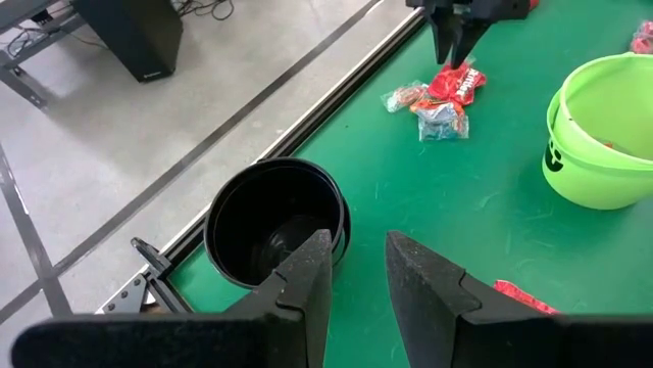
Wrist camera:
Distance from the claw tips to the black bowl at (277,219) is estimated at 34.0 cm.
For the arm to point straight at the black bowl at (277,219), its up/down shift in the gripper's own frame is 13.4 cm down.
